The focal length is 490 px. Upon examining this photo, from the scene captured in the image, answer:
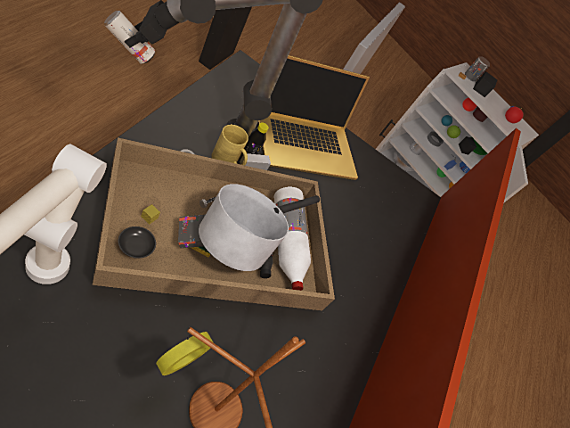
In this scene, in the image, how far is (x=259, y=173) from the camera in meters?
1.450

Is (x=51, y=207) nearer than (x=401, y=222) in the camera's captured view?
Yes

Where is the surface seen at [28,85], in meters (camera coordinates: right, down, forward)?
(-1.183, -0.594, 2.253)

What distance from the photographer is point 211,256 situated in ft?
4.266

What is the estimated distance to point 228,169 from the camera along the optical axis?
1426 mm

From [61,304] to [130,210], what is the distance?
0.301 meters

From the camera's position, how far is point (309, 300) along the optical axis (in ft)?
4.223

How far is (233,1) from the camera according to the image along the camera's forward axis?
45.30 inches

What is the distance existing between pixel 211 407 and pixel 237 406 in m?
0.060

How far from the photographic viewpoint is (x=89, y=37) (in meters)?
2.589

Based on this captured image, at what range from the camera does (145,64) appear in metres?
2.644

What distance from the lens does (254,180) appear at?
1.475m

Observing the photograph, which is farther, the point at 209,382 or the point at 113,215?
the point at 113,215

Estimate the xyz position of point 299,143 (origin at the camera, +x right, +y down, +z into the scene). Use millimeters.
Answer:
(51, -245, 1688)

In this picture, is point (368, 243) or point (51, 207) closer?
point (51, 207)

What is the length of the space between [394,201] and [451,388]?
91.5cm

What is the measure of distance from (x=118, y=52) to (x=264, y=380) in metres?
2.095

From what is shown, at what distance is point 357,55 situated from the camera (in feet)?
8.611

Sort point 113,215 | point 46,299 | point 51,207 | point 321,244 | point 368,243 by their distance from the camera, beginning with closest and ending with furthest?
point 51,207
point 46,299
point 113,215
point 321,244
point 368,243

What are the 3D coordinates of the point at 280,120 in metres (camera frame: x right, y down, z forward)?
(-0.017, -0.327, 1.714)

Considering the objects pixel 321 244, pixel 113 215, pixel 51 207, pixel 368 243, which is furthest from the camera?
pixel 368 243

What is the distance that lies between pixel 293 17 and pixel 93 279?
796 millimetres

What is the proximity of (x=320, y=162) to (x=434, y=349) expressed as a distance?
80.2cm
